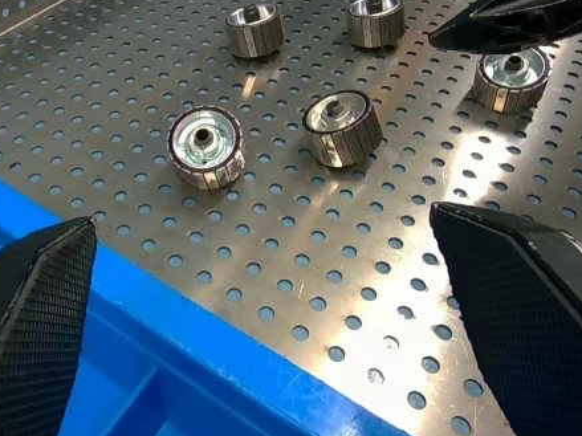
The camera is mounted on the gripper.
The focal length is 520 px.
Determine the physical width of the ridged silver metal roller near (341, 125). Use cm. about 3.6 centimetres
